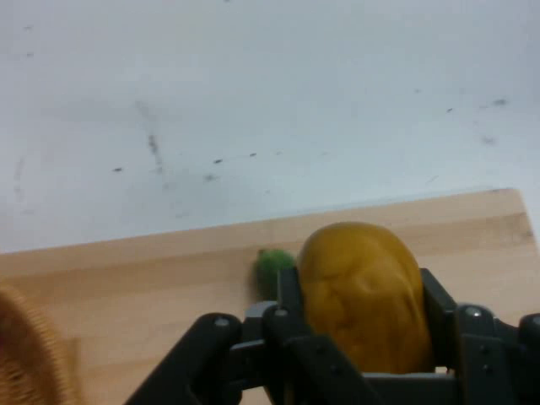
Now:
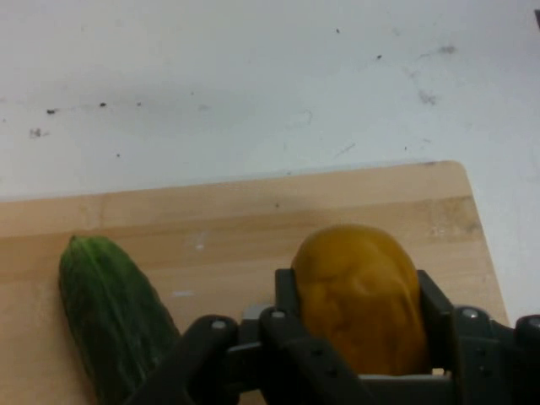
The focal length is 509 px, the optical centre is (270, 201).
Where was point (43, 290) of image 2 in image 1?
[239, 286]
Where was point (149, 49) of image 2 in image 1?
[281, 112]
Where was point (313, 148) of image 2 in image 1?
[408, 180]
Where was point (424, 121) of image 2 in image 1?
[487, 156]
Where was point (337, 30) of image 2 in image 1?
[417, 91]
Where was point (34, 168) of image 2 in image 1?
[213, 202]
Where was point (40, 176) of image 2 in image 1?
[219, 208]
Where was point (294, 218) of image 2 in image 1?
[402, 232]
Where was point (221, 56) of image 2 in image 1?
[333, 115]
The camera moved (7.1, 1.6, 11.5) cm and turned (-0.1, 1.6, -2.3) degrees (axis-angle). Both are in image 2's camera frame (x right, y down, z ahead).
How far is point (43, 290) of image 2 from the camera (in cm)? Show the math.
In image 1: (239, 286)
Lens distortion: small
Without the rotation = (239, 286) rotated by (0.1, -1.6, 2.3) degrees = (221, 284)
Shift in x = 221 - 43 = 178 px
Pixels from centre = 221 - 270 = -49 px
Depth = (focal length * move right - pixels from centre * move ahead) / shift = (509 * 7.1 - (-49) * 11.5) / 178 = (3613.9 - (-563.5)) / 178 = 4177.4 / 178 = 23.5 cm
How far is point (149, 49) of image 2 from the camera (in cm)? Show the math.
In image 1: (281, 112)
Lens distortion: small
Without the rotation = (281, 112) rotated by (0.1, -1.6, 2.3) degrees = (270, 111)
Shift in x = 270 - 149 = 121 px
Pixels from centre = 270 - 270 = 0 px
Depth = (focal length * move right - pixels from centre * move ahead) / shift = (509 * 7.1 - 0 * 11.5) / 121 = (3613.9 - 0) / 121 = 3613.9 / 121 = 29.9 cm
